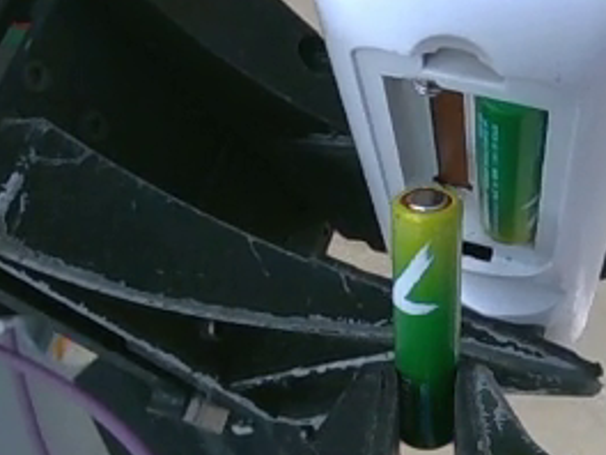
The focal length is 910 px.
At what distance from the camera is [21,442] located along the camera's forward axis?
57.6 cm

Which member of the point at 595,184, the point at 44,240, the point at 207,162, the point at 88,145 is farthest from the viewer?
the point at 207,162

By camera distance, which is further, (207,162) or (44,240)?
(207,162)

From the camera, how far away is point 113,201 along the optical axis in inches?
6.21

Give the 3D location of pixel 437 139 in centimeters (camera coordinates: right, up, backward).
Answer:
(1.9, 1.3, -12.8)

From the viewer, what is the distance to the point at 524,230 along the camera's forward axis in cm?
14.2

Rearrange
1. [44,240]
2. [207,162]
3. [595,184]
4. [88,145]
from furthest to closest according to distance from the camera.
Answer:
[207,162] > [88,145] > [44,240] > [595,184]

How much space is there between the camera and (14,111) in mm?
161

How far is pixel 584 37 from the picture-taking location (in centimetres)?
9.6

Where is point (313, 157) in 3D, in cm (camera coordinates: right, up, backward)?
(0.3, 1.4, -19.1)

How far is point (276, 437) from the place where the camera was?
46.1 centimetres

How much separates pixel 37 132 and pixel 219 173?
5.2cm

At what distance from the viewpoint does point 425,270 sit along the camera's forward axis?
0.419ft

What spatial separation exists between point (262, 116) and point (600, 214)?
0.246ft

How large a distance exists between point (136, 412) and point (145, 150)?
350mm

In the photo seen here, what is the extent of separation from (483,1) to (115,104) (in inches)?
3.79

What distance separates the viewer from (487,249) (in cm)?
15.3

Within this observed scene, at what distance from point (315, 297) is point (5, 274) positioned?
0.183 feet

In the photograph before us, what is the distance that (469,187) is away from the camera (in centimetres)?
13.8

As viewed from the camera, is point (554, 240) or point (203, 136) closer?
point (554, 240)

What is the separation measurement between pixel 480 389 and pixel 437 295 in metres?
0.01

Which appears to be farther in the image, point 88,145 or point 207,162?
point 207,162

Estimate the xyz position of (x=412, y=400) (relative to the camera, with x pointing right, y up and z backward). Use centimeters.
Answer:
(1.7, -2.7, -13.7)
